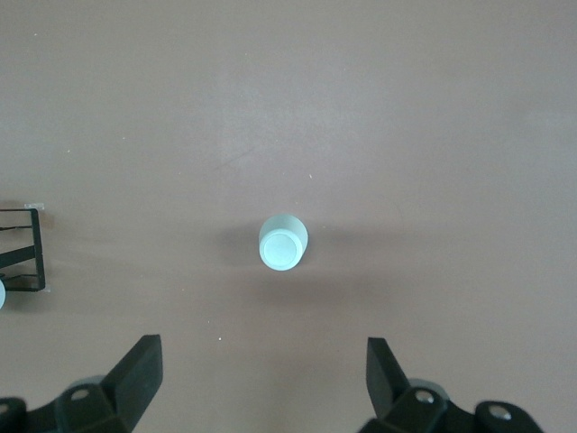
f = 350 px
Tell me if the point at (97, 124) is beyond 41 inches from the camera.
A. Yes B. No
B
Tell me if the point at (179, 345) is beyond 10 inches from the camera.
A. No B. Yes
B
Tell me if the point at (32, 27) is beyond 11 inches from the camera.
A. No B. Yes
B
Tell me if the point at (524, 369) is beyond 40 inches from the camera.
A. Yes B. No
B
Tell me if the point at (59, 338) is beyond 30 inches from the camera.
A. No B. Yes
A
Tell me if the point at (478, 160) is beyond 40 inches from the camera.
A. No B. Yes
A
